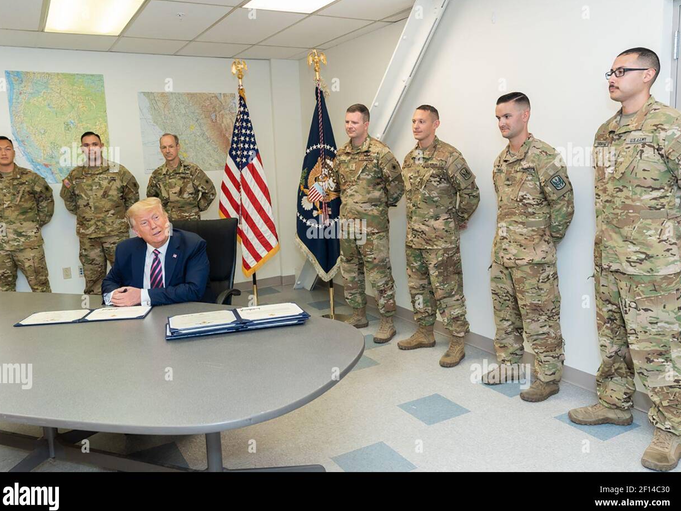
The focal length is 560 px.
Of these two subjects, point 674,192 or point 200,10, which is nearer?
point 674,192

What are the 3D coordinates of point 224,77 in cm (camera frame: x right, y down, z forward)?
(-119, -184, 571)

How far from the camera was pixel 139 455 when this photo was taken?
261 centimetres

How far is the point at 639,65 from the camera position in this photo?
2391mm

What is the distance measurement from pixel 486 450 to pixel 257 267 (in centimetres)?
290

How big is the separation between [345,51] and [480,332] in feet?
9.45

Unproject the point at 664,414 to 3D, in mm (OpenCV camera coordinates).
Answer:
(1407, 692, 2426)

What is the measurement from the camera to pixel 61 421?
1.37 meters

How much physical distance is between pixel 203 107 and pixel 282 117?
0.84m

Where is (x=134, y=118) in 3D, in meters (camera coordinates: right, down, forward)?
(-1.98, -1.31, 5.32)

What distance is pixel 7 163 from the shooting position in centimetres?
462

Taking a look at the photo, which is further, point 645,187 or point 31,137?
point 31,137

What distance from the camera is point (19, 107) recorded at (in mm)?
4820

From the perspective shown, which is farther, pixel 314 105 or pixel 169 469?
pixel 314 105

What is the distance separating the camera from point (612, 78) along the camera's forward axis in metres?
2.47

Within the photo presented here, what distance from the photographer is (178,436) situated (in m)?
2.84

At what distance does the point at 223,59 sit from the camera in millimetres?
5695

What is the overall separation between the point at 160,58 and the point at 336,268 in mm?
2708

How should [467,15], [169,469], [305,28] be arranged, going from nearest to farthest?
1. [169,469]
2. [467,15]
3. [305,28]

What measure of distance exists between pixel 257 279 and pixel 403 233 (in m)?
2.17

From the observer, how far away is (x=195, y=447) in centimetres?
267

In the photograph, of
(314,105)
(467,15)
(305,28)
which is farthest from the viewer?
(314,105)
